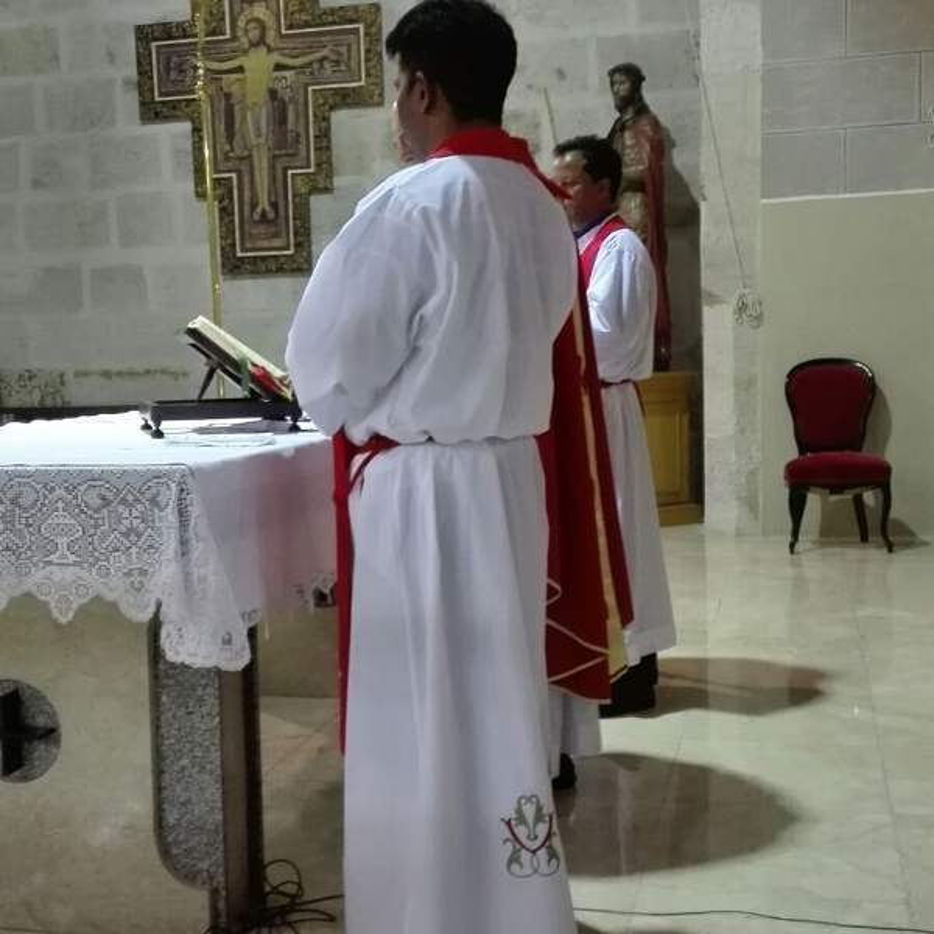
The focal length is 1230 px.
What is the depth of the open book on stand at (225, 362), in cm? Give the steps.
Edge pixels: (141, 410), (301, 410)
Real size: about 33.8 cm
Size in the image = 301 - 141 = 160 px
Depth = focal length * real size / size in the image = 1230 * 33.8 / 160 = 259.8 cm
